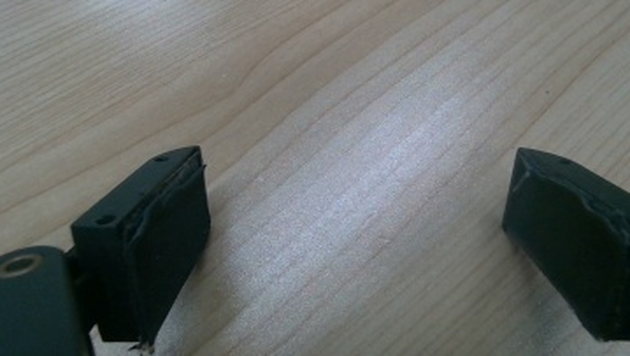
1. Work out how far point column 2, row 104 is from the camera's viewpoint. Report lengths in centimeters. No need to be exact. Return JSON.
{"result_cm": 12}
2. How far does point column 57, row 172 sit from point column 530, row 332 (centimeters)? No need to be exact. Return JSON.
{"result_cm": 14}
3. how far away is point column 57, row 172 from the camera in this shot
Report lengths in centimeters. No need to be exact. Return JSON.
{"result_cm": 11}
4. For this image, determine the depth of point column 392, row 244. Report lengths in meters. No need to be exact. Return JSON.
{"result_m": 0.10}
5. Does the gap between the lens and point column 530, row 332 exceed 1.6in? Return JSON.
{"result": true}
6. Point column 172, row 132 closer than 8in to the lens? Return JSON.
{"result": true}
